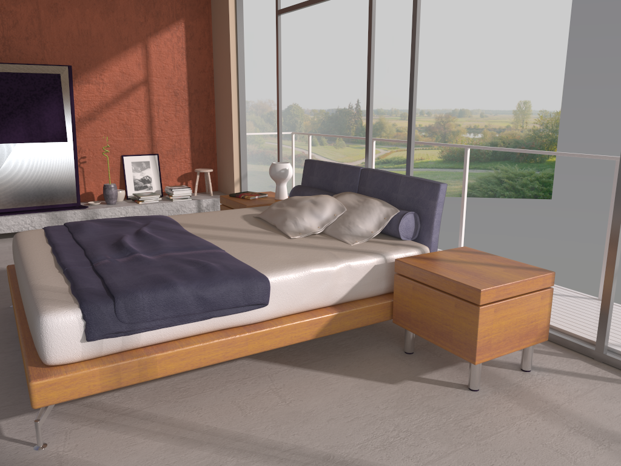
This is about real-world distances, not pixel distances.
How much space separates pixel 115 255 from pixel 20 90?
3739 mm

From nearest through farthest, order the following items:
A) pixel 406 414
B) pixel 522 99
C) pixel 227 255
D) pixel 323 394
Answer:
1. pixel 406 414
2. pixel 323 394
3. pixel 227 255
4. pixel 522 99

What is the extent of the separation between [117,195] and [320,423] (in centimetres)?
482

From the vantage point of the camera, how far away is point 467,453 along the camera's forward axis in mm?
2235

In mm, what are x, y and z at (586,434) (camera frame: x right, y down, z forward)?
(1213, 887, 2366)

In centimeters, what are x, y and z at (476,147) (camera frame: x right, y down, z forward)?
(142, -73, 460)

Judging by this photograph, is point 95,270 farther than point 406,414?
Yes

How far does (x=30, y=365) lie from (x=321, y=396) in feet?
4.38

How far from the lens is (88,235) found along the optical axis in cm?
347

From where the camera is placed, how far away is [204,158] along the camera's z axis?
7.31 metres

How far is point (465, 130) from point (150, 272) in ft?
71.1

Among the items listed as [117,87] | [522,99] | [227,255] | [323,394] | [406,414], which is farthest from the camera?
[522,99]

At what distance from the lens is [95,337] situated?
2.31 metres

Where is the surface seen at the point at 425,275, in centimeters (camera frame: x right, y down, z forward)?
(61, 22, 285)

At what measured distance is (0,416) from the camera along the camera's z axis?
250 cm

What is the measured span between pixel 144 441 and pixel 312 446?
72 centimetres

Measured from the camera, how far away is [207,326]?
104 inches

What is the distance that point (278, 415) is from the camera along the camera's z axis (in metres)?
2.51

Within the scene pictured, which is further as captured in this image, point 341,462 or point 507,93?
point 507,93

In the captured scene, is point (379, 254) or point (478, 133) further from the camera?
point (478, 133)

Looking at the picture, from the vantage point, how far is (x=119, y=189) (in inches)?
268

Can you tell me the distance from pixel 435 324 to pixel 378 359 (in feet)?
1.44

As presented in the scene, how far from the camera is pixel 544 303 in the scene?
2815mm
